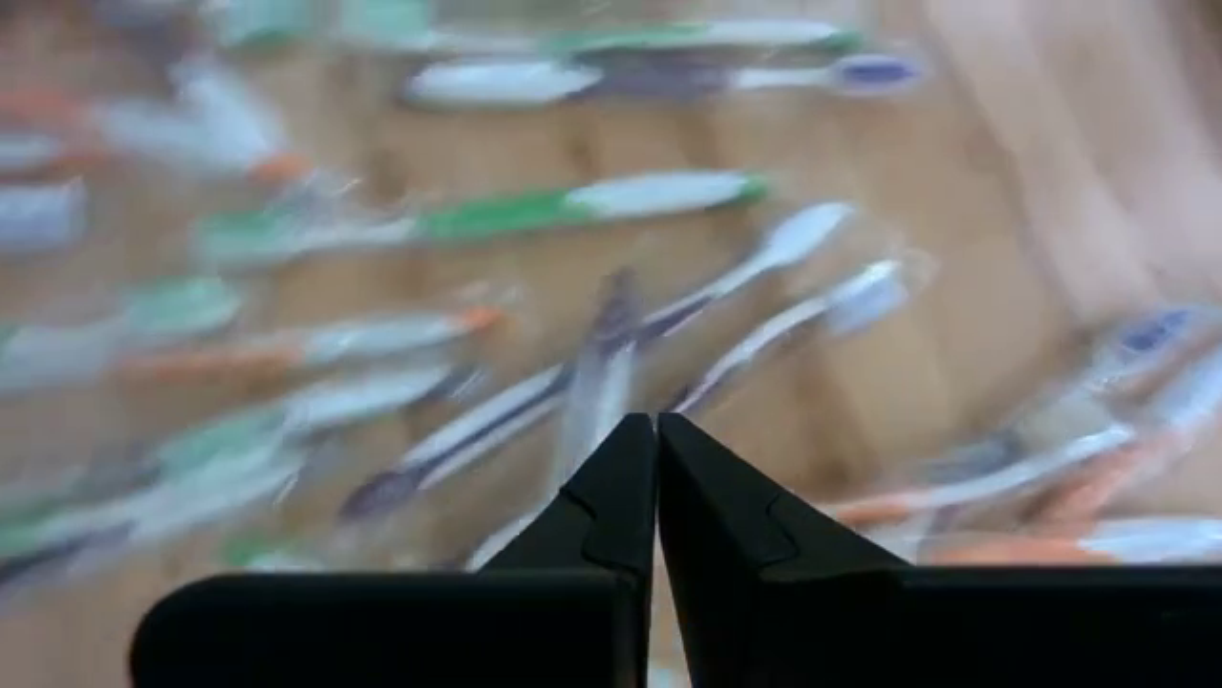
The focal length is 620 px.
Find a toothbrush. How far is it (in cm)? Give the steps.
Position in the image: (243, 239)
Endpoints: (196, 245), (766, 188)
Apparent span = sqrt((766 - 196)^2 + (245 - 188)^2) = 573 px
Actual span ≈ 18.9 cm
Distance = focal length * actual span / apparent span = 620 * 18.9 / 573 = 20.5 cm
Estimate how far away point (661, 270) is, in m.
0.210
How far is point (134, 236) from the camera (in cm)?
19.6
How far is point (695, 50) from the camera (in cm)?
22.1
